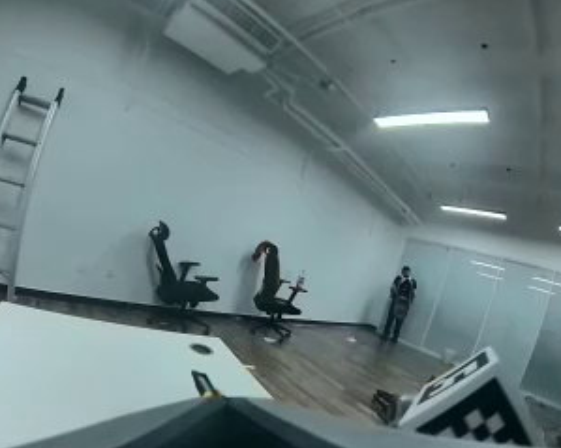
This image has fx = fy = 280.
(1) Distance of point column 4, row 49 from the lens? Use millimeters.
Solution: It's 1653 mm away.
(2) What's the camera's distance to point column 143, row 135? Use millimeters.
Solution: Estimated at 2652 mm.
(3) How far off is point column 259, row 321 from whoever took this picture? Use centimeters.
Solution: It's 373.9 cm away.
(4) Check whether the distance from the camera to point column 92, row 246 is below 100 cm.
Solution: nope
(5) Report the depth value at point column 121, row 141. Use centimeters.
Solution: 249.7 cm, roughly.
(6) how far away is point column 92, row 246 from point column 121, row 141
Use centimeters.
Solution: It's about 109.5 cm.
